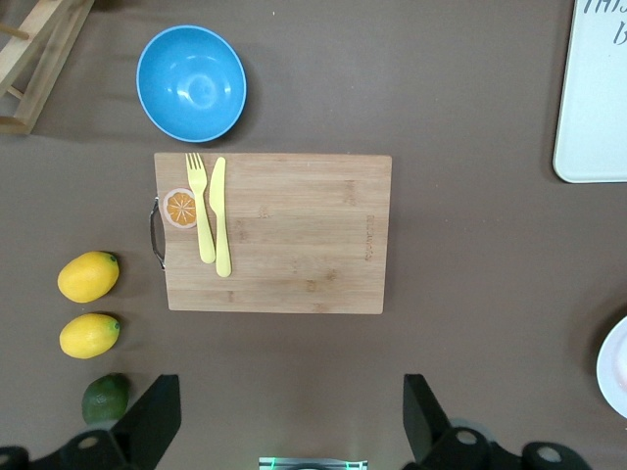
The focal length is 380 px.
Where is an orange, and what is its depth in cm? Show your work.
Position in the image: (179, 205)
Endpoints: (179, 188), (179, 227)
Size in the image = 227 − 188 = 39 px
True size ≈ 5.6 cm
Distance = focal length × true size ÷ size in the image = 380 × 5.6 ÷ 39 = 54.6 cm
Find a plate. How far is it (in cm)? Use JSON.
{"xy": [612, 354], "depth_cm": 59.2}
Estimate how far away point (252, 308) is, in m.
0.578
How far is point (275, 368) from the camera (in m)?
0.617
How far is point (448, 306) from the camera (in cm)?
58.9
